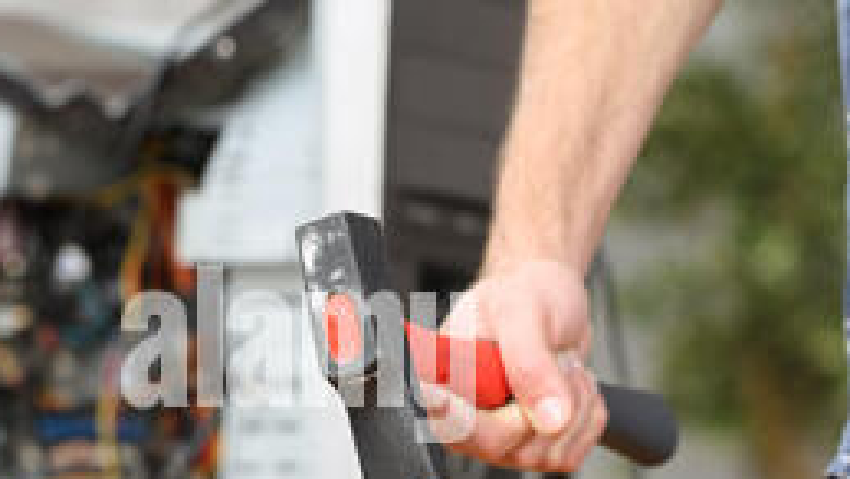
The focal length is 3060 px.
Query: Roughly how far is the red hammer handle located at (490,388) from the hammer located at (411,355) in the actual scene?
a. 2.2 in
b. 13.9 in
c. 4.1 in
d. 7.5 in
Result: a
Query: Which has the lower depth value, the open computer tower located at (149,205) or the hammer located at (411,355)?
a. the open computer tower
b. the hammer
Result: b
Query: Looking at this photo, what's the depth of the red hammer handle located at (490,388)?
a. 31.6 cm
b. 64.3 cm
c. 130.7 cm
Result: c
